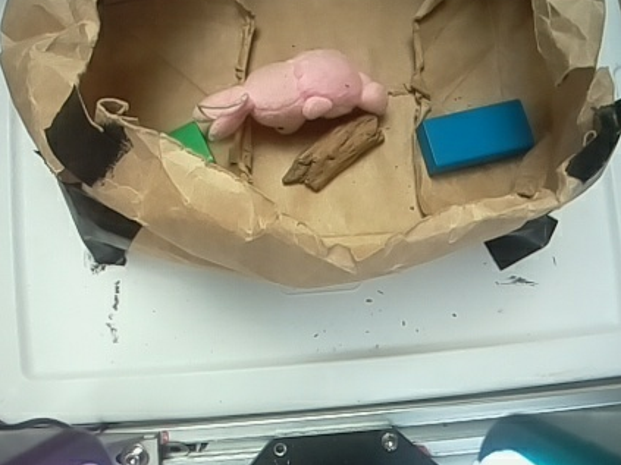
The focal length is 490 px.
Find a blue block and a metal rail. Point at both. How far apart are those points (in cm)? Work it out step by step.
Blue block: pixel (476, 134), depth ≈ 27.0 cm
Metal rail: pixel (422, 417), depth ≈ 27.0 cm
Gap across the image ≈ 16.3 cm
Depth gap = 27.0 − 27.0 = 0.0 cm
Distance = √(gap across the image² + depth gap²) = √(16.3² + 0.0²) = 16.3 cm
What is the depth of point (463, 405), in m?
0.269
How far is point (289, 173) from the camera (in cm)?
28.0
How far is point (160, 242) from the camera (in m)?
0.227
